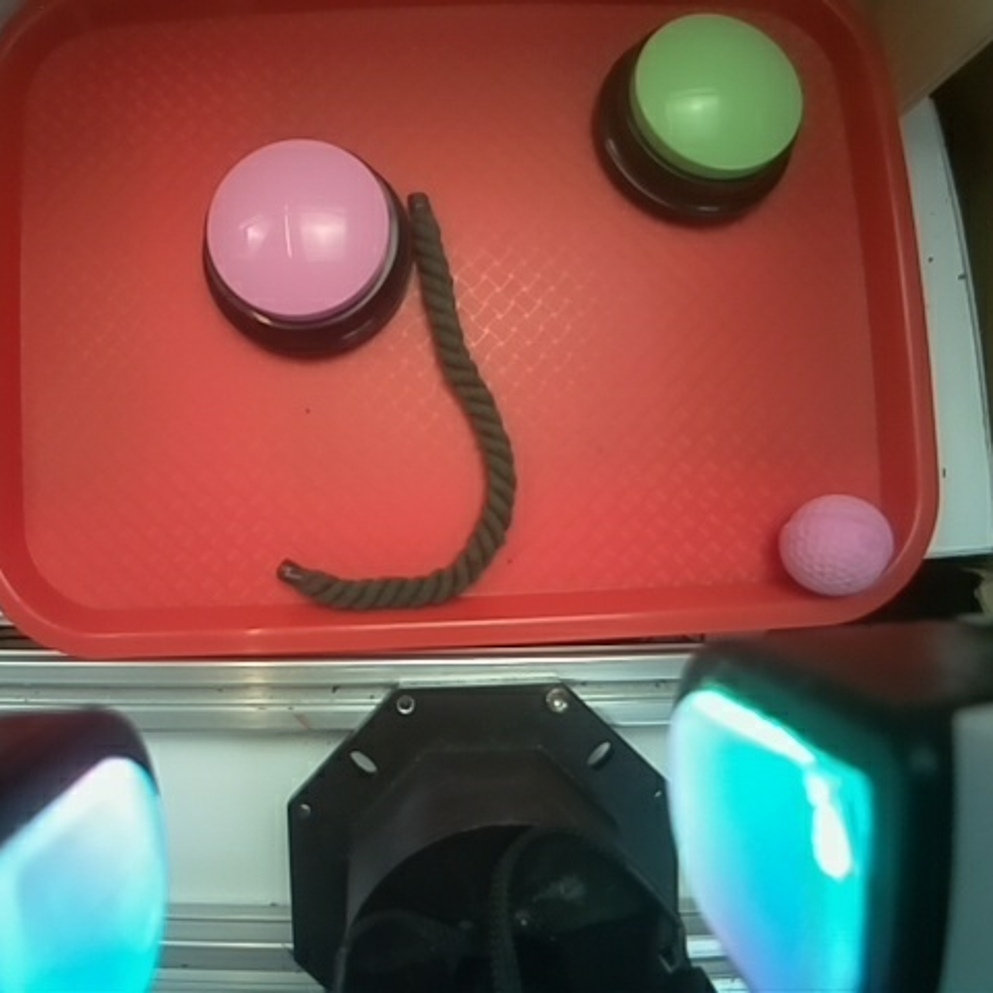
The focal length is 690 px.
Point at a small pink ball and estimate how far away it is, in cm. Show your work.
Position in the image: (836, 545)
Endpoints: (798, 584), (875, 507)
Span in pixels = sqrt((875 - 798)^2 + (584 - 507)^2) = 109 px
Real span: about 4.2 cm
Distance from the camera = focal length * real span / span in pixels = 690 * 4.2 / 109 = 26.6 cm
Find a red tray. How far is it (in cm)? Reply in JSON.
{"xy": [106, 476], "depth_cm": 29.2}
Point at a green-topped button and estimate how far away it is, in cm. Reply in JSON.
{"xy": [708, 110], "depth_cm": 26.1}
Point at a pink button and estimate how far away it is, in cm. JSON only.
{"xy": [303, 234], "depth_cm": 26.2}
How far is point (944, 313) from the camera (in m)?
0.304
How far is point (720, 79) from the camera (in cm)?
26.0
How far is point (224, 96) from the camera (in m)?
0.296
